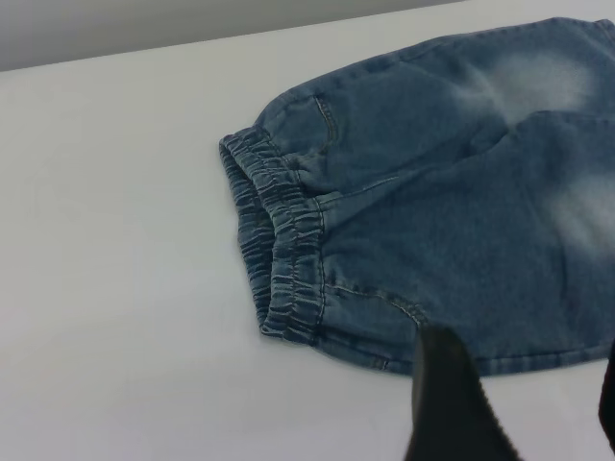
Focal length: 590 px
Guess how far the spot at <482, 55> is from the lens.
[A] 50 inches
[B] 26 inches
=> B
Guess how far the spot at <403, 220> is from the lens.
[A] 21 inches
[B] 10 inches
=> A
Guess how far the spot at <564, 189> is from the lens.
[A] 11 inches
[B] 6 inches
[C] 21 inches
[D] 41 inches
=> C
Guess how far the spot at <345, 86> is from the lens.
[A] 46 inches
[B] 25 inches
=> B
